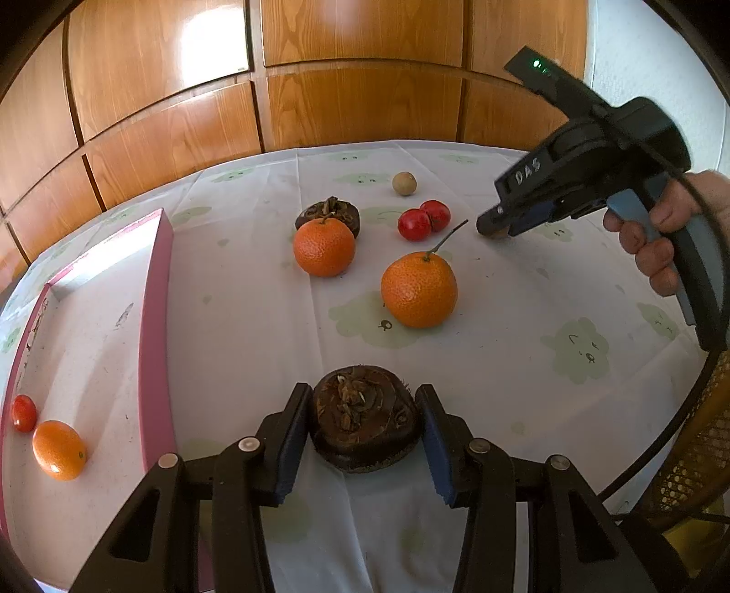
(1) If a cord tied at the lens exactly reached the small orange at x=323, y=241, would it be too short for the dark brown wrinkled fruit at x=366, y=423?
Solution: no
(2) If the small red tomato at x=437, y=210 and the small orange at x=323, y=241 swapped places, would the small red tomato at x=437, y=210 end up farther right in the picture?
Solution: no
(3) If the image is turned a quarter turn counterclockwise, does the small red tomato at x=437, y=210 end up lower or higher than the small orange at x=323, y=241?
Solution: higher
